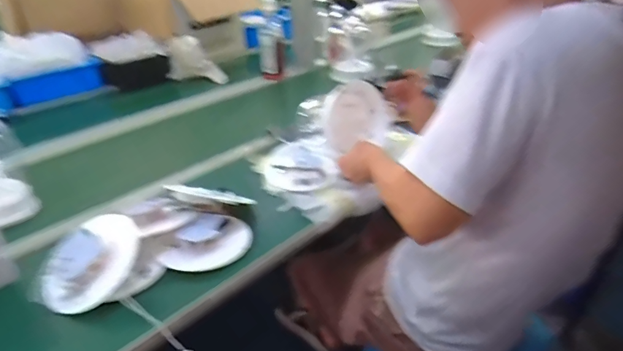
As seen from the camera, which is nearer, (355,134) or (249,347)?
(355,134)

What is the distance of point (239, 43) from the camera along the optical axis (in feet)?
5.41

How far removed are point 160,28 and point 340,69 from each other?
0.81 m

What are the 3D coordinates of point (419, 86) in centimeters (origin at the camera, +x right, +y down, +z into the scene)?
(20.8, -17.0, 79.0)

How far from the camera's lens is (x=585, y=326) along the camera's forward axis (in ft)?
4.05

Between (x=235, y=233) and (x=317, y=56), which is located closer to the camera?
(x=235, y=233)

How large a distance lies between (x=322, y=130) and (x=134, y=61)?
32.51 inches

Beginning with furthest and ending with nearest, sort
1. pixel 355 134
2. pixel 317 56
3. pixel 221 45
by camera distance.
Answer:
pixel 221 45 > pixel 317 56 > pixel 355 134

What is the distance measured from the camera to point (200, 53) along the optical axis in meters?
1.32

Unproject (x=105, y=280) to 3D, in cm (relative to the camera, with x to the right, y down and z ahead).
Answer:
(-29.3, 15.0, 56.8)

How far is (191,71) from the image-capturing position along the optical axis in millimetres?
1364

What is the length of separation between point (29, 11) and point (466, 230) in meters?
1.68

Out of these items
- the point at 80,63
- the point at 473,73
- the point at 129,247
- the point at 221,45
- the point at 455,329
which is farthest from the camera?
the point at 221,45

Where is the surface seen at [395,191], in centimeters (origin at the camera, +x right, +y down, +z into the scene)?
(11.2, 2.1, 53.8)

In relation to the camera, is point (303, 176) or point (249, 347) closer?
point (303, 176)

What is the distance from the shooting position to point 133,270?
599 mm

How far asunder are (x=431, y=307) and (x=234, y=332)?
23.70 inches

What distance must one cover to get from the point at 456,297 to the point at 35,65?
1283mm

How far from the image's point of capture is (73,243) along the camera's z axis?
0.58 m

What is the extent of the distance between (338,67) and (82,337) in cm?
102.5

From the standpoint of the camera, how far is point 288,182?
0.80 meters

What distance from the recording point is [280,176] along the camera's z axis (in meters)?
0.82

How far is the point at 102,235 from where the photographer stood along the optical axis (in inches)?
23.08
